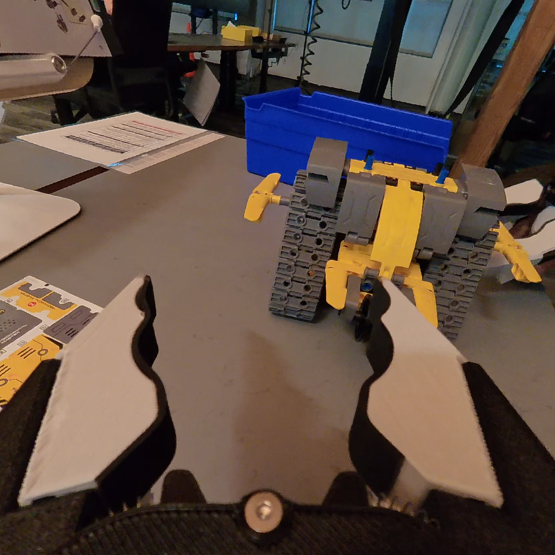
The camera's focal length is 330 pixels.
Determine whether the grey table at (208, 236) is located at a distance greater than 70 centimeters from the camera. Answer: no
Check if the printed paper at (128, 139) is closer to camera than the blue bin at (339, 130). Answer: no
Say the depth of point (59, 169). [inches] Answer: around 17.9 inches
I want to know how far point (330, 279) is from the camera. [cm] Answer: around 21.6 centimeters
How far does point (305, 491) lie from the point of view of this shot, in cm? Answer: around 17.0 centimeters
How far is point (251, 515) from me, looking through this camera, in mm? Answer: around 49 millimeters
